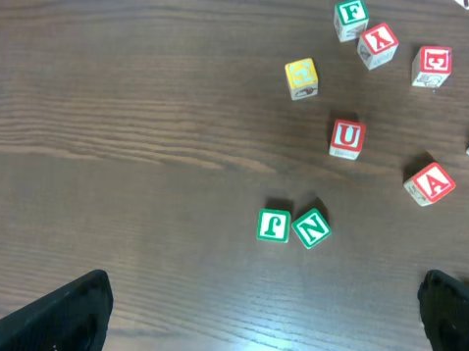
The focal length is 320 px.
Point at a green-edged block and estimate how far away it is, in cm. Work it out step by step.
Pixel: (311, 226)
Edges: (299, 237), (324, 219)
Size in the image = sqrt((324 - 299)^2 + (237 - 219)^2) = 31 px
Physical size: about 2.9 cm
Distance = focal length * physical size / size in the image = 320 * 2.9 / 31 = 29.9 cm
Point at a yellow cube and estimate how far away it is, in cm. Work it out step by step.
Pixel: (302, 77)
Edges: (297, 60), (306, 96)
Size in the image = sqrt((306 - 297)^2 + (96 - 60)^2) = 37 px
Physical size: about 4.0 cm
Distance = focal length * physical size / size in the image = 320 * 4.0 / 37 = 34.6 cm
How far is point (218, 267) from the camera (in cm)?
34.4
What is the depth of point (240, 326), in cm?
32.8
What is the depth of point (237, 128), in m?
0.373
